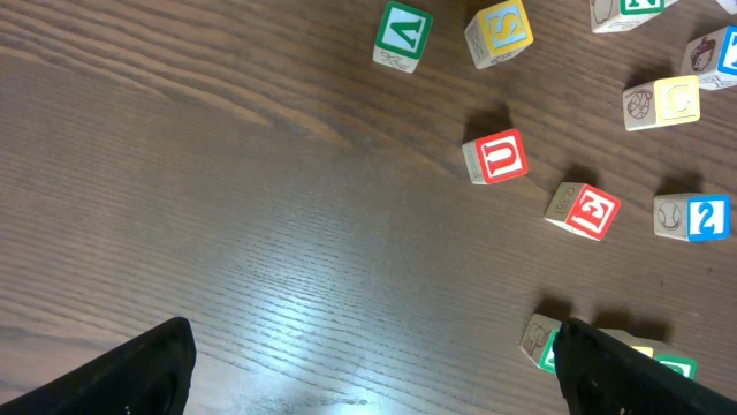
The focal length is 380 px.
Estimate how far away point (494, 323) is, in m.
0.282
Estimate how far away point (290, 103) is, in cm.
26.4
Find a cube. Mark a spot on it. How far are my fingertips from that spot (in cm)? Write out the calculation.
Where the fingertips would meet: at (367, 340), depth ≈ 9.5 cm
Cube: at (403, 36), depth ≈ 23.3 cm
Forward = object depth - fingertip depth = 23.3 - 9.5 = 13.8 cm
Right of the fingertips ≈ 2.1 cm
Down from the fingertips ≈ -14.1 cm
Straight-line distance = √(forward² + right² + down²) = √(13.8² + 2.1² + (-14.1)²) = 19.8 cm
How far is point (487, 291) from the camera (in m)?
0.280
